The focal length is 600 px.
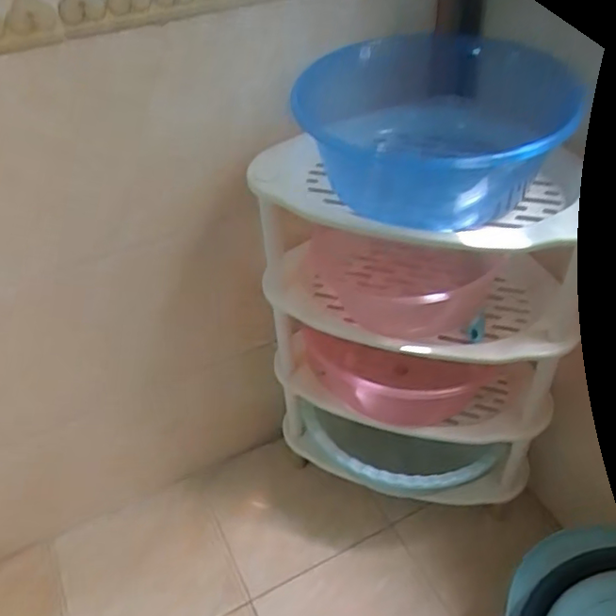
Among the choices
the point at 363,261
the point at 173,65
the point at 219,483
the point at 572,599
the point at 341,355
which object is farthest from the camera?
the point at 219,483

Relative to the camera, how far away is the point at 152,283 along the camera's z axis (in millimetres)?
981

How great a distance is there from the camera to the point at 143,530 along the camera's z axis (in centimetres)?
117.9

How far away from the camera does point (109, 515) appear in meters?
1.190

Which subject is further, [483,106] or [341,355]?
[341,355]

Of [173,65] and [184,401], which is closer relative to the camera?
[173,65]

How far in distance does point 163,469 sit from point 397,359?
0.512 meters

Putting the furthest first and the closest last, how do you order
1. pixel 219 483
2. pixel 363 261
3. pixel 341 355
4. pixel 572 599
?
pixel 219 483, pixel 341 355, pixel 363 261, pixel 572 599

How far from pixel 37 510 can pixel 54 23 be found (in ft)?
2.643

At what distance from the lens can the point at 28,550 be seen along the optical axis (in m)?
1.161

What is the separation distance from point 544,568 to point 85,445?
0.786 m

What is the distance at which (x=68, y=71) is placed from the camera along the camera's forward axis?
27.38 inches

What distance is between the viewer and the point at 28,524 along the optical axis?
1.072 m

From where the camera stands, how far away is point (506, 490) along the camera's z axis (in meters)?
1.087

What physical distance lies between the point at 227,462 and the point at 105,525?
0.262 metres

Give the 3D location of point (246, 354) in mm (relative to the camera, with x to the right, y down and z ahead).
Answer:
(-116, 88, 1138)

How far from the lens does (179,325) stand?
1054mm

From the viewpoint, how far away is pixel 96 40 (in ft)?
2.259

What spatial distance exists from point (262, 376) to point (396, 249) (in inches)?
14.72

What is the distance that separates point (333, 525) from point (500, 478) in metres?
0.335

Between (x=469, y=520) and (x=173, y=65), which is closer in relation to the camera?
(x=173, y=65)

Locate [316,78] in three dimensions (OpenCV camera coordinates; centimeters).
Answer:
(1.1, -32.5, 85.5)

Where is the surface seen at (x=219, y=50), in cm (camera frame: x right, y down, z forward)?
(-11.1, -32.4, 76.0)
